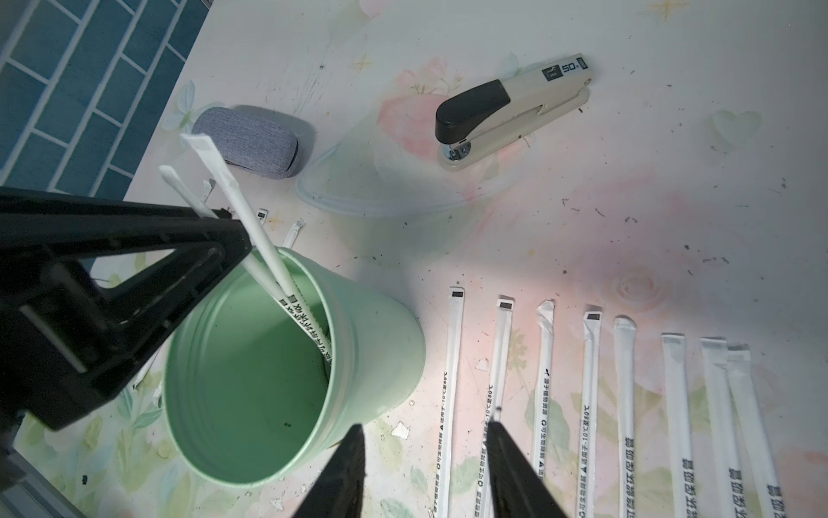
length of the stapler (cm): 15
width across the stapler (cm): 6
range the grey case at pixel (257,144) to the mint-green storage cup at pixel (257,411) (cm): 29
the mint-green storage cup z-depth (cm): 19
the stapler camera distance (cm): 26
